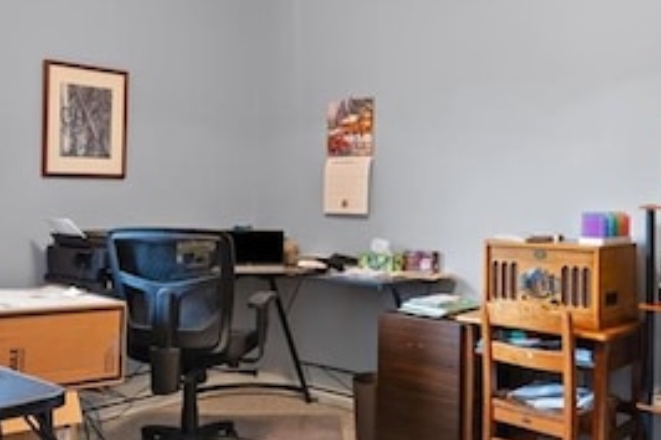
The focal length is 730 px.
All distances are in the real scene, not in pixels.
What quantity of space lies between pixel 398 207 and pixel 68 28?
195cm

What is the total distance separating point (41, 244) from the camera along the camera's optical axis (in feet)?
12.2

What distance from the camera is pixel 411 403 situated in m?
3.21

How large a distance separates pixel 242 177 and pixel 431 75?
146 cm

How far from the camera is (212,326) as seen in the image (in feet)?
10.1

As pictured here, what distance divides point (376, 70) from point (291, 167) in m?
0.85

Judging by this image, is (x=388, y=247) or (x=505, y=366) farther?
(x=388, y=247)

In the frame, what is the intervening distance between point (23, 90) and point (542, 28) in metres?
2.51

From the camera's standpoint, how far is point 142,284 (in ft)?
10.0

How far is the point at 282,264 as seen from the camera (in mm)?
4040

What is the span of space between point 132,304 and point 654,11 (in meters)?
2.52

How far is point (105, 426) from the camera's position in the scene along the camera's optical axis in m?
3.79

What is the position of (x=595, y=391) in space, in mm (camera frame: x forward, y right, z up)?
(2677, 988, -637)

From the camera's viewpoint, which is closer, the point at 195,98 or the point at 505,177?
the point at 505,177

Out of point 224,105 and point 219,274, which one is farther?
point 224,105

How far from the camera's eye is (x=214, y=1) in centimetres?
446

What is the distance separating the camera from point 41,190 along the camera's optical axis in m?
3.72

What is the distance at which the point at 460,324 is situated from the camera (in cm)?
308

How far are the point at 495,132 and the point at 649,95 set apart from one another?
29.7 inches

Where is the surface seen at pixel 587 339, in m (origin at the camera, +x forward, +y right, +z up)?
(2.68, 0.96, -0.44)

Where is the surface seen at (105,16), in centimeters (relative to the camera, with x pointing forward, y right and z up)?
(395, -119, 109)
